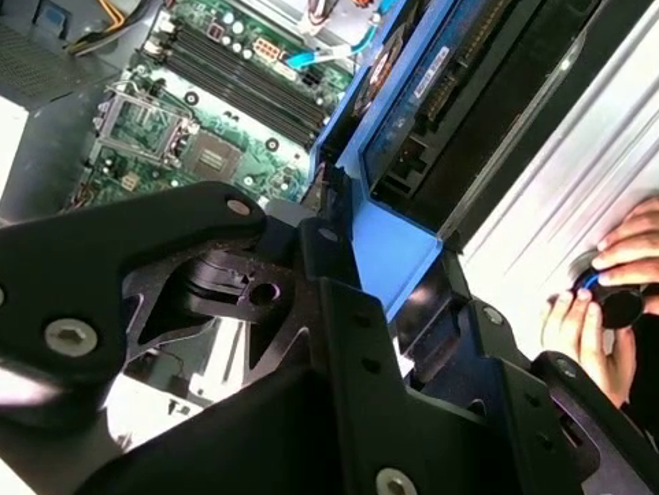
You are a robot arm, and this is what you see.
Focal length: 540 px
> Depth to the point at column 641, row 157, please. A rough figure will do.
approximately 480 millimetres
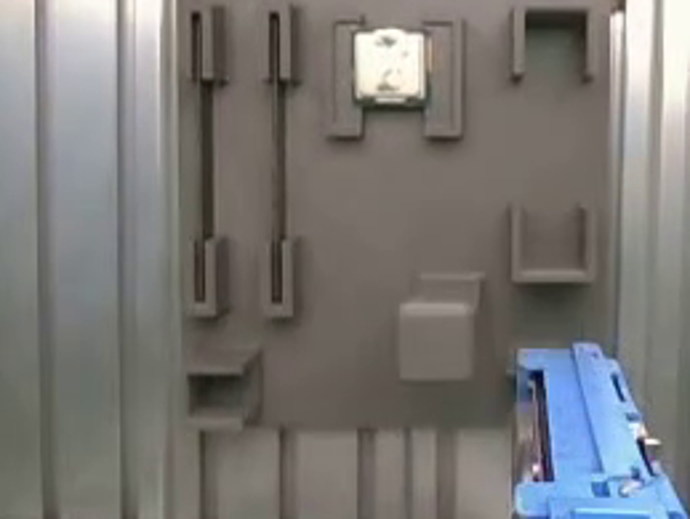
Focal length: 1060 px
> Depth to the point at column 246, row 22, please. A rough figure will do.
approximately 509 millimetres
